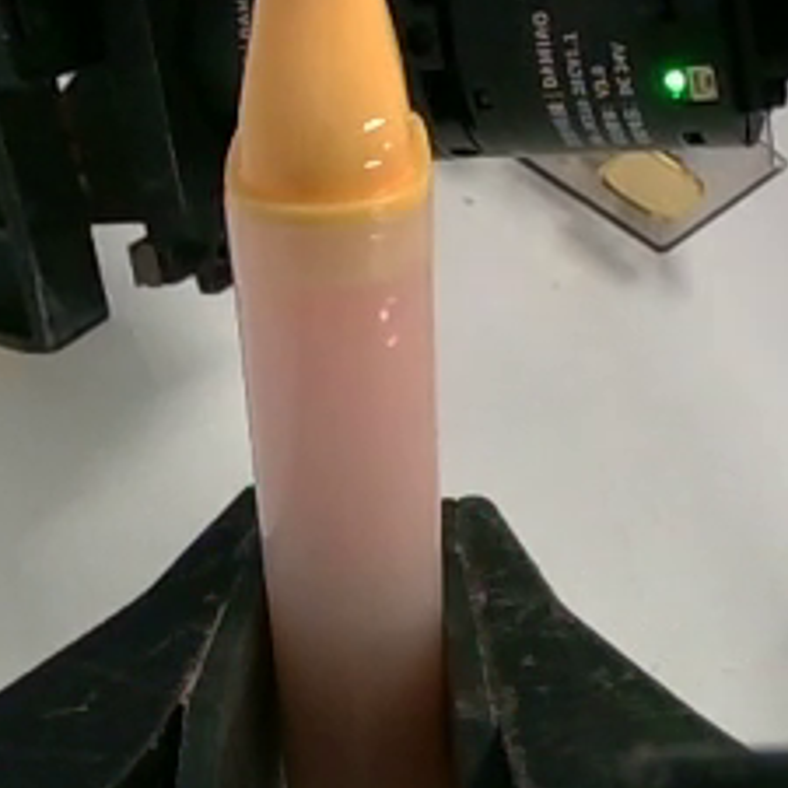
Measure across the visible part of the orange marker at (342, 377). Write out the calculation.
Actual span ≈ 1.3 cm
Opposite edges: (248, 381), (433, 375)
Apparent span = √((433 − 248)² + (381 − 375)²) = 185 px
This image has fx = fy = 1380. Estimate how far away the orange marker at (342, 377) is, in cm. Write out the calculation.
Distance = focal length × actual span / apparent span = 1380 × 1.3 / 185 = 9.7 cm
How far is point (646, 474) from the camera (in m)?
0.480
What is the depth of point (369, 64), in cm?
8.9
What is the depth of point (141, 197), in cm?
26.6
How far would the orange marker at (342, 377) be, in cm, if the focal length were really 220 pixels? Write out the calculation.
Distance = focal length × actual span / apparent span = 220 × 1.3 / 185 = 1.5 cm
